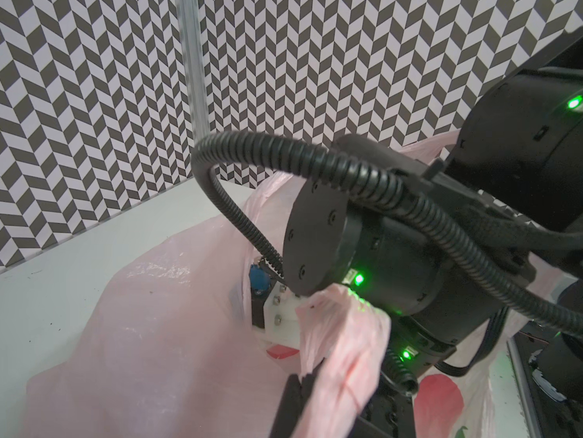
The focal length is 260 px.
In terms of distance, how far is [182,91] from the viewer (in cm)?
62.6

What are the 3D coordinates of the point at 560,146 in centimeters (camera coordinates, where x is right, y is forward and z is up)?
(10.5, 10.5, 2.7)

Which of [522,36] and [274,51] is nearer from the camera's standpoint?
[522,36]

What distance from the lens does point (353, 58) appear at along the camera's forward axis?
1.754 ft

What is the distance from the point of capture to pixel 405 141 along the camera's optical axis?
1.876 ft

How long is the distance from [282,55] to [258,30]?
0.067m

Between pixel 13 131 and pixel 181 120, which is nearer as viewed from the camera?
pixel 13 131

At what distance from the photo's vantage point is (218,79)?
0.641m

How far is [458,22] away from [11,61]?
67.6 centimetres

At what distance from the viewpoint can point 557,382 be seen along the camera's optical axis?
0.927 ft

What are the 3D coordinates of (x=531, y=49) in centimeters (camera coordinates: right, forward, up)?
(39.4, 44.8, 26.0)

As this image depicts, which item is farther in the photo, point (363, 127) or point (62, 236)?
point (363, 127)

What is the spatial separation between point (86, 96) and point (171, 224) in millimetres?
240

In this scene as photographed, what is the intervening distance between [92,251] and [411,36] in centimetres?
65.1

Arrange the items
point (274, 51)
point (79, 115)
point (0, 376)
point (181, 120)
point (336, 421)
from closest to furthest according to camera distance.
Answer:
point (336, 421), point (0, 376), point (79, 115), point (274, 51), point (181, 120)

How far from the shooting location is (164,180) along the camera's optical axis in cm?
63.3

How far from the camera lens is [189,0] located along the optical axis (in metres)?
0.569

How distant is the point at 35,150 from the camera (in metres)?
0.399

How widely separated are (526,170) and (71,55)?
1.904ft

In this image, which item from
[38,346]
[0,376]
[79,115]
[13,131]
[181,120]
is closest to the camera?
[0,376]

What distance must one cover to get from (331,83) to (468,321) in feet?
1.780

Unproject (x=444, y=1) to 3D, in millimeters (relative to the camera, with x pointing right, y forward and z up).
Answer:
(255, 457, 338)

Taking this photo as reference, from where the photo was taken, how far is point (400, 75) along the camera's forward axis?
1.713 ft
